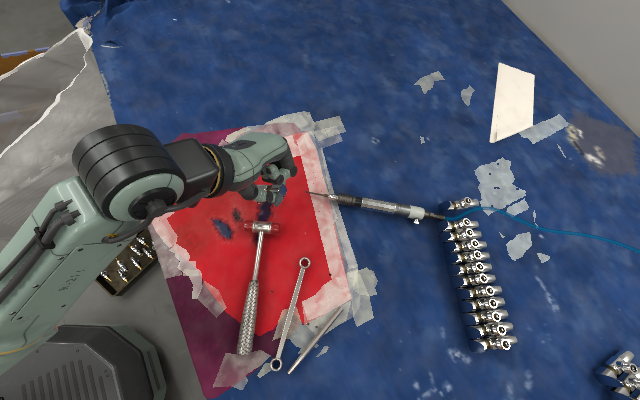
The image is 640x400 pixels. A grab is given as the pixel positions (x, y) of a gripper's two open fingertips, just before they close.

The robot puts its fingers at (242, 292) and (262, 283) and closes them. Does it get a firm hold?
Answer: Yes

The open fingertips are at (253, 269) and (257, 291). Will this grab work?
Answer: No

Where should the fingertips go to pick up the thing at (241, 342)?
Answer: [[244, 282], [265, 281]]

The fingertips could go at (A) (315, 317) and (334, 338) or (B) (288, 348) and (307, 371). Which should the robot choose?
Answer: A

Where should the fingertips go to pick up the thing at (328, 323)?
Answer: [[317, 321], [331, 336]]

